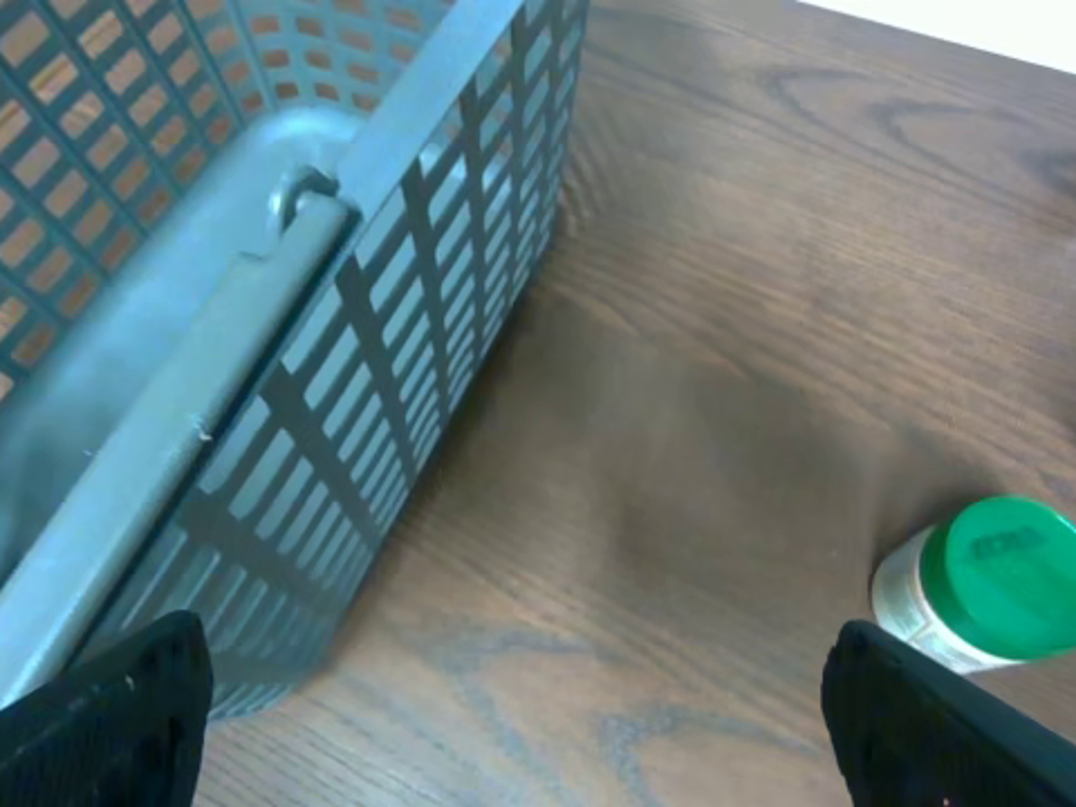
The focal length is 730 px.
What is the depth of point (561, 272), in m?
0.473
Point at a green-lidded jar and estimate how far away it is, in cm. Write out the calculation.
Location: (994, 586)
Edge pixels: (959, 515), (1018, 662)
Size in pixels = sqrt((1018 - 959)^2 + (662 - 515)^2) = 158 px
True size ≈ 6.2 cm
Distance = focal length * true size / size in pixels = 730 * 6.2 / 158 = 28.6 cm
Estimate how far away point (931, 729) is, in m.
0.072
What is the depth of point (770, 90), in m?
0.534
